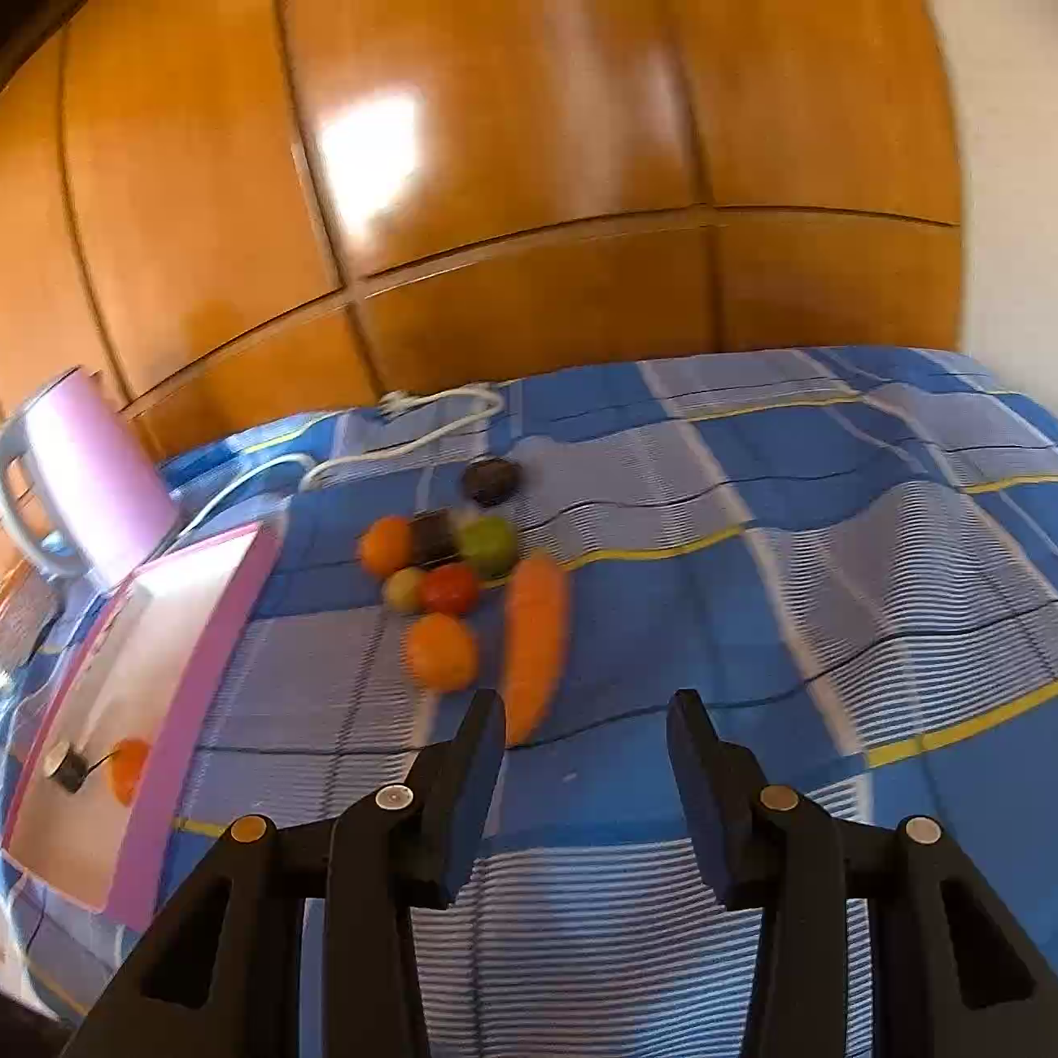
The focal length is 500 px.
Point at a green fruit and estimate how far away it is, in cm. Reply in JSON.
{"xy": [487, 544], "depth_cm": 26.9}
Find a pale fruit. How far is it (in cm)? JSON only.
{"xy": [403, 588], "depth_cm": 26.1}
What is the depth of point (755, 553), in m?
0.257
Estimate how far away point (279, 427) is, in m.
0.504
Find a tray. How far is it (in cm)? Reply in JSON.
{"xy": [205, 651], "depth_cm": 23.3}
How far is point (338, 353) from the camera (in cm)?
47.7
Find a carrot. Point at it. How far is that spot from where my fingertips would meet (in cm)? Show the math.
Where the fingertips would meet: pixel (587, 705), depth ≈ 12.9 cm
Carrot: pixel (535, 651), depth ≈ 21.1 cm
Ahead = object depth - fingertip depth = 21.1 - 12.9 = 8.2 cm
Right of the fingertips ≈ -2.2 cm
Down from the fingertips ≈ 0.0 cm
Total distance = √(ahead² + right² + down²) = √(8.2² + (-2.2)² + 0.0²) = 8.5 cm
